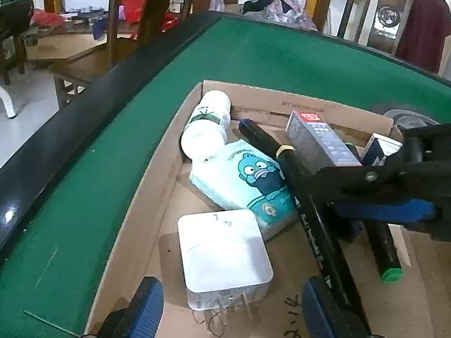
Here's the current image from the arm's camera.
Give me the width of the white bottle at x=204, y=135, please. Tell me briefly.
Around 0.031m across.
